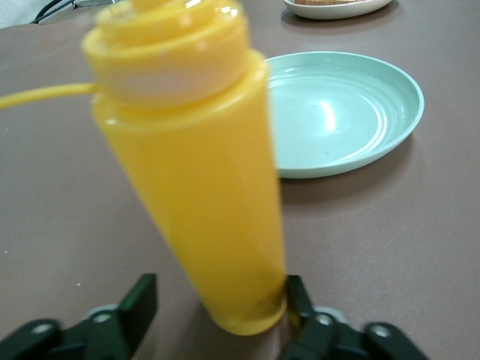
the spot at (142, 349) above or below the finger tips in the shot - Below.
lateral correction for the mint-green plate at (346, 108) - Right.
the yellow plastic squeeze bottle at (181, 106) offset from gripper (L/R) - Left 0.006 metres.
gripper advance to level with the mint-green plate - 0.130 metres.
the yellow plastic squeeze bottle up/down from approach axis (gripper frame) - Up 0.089 metres.
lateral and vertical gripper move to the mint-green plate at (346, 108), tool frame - Right 0.113 metres, up 0.116 metres.
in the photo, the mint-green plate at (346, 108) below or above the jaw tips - Above.
